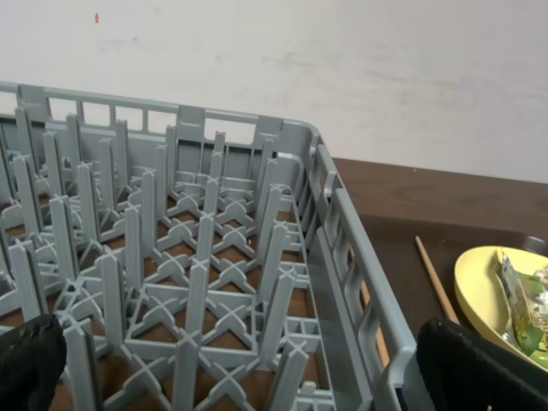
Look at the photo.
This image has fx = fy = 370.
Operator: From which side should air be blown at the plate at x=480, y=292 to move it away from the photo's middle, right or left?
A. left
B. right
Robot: A. left
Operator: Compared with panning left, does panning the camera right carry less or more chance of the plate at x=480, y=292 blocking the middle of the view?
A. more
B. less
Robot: A. more
